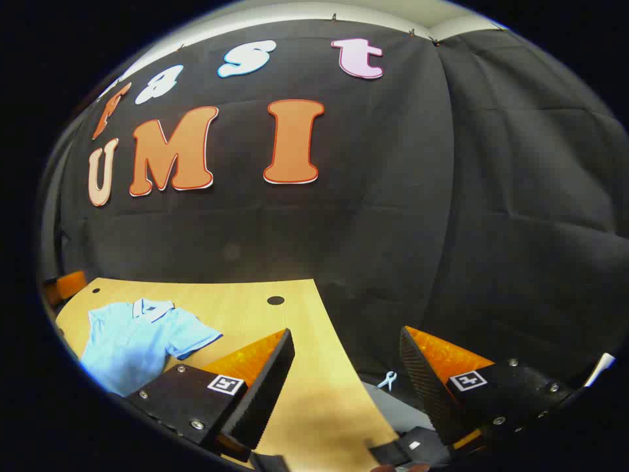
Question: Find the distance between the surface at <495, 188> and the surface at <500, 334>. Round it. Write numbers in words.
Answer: Fifty-two centimetres.

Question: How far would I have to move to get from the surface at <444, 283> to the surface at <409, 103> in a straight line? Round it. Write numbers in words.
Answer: Sixty-nine centimetres.

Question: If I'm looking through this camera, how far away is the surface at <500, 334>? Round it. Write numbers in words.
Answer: Thirty-nine centimetres.

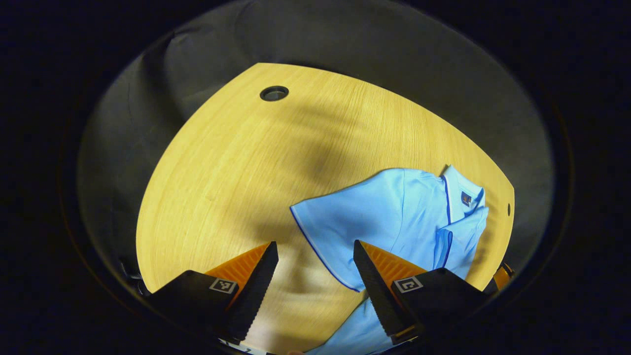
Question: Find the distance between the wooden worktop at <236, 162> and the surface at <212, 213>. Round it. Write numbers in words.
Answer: Nine centimetres.

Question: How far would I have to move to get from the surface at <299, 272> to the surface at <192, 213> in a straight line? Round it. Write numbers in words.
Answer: Eighteen centimetres.

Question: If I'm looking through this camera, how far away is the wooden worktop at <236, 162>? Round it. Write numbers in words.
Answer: Twenty-one centimetres.

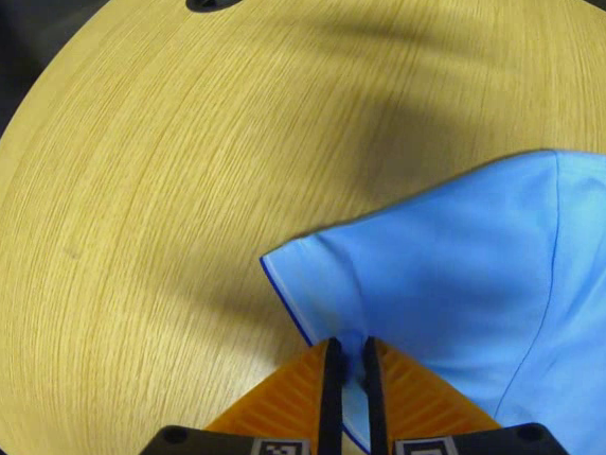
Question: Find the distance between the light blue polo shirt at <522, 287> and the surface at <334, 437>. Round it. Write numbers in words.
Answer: Twelve centimetres.

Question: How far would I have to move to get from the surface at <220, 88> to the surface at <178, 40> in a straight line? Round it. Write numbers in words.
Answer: Eight centimetres.

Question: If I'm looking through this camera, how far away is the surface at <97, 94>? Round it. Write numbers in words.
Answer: Twenty-one centimetres.

